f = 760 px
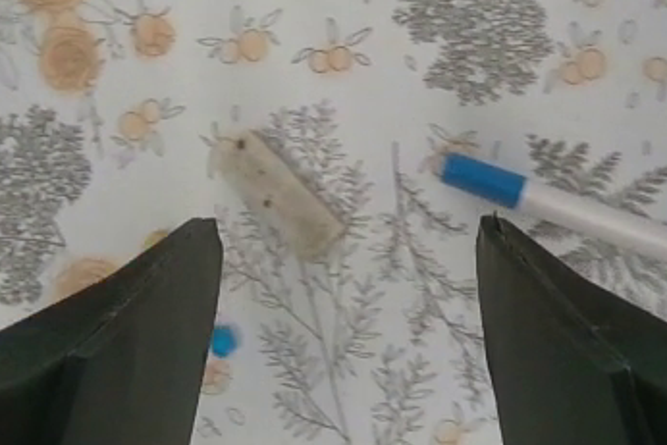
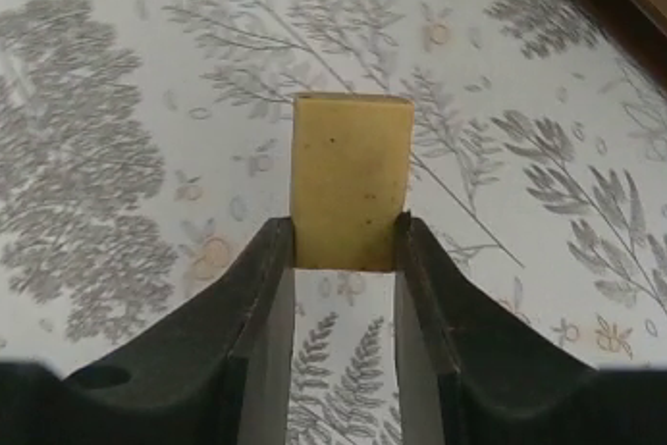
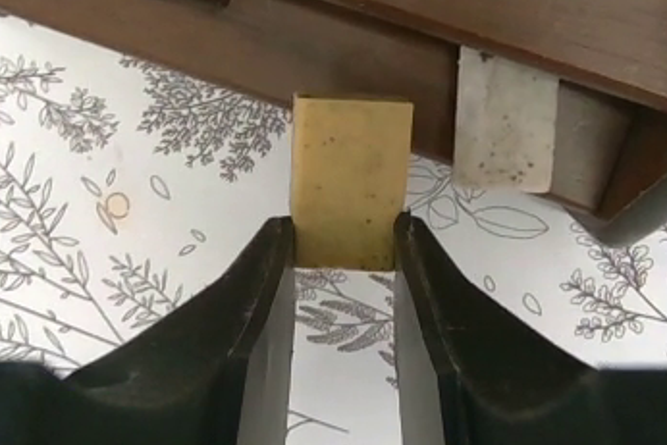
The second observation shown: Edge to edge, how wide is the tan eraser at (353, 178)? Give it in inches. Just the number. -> 0.9
